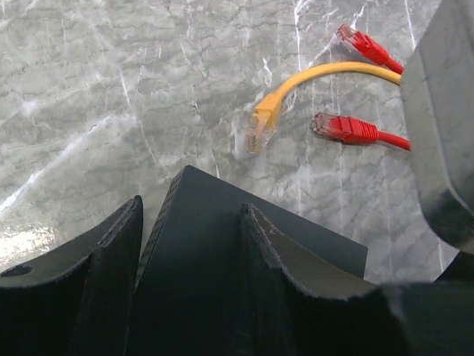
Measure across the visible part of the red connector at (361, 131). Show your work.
Real size: about 1.3 cm
Edge pixels: (360, 142), (363, 121)
Apparent size = sqrt((363 - 360)^2 + (142 - 121)^2) = 21 px
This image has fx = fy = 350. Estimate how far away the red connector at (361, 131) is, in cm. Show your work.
Depth = focal length * real size / apparent size = 350 * 1.3 / 21 = 21.7 cm
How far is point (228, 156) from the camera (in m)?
0.188
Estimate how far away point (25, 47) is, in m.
0.168
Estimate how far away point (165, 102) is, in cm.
18.5
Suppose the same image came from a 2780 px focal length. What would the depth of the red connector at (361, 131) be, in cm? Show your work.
Depth = focal length * real size / apparent size = 2780 * 1.3 / 21 = 172.1 cm
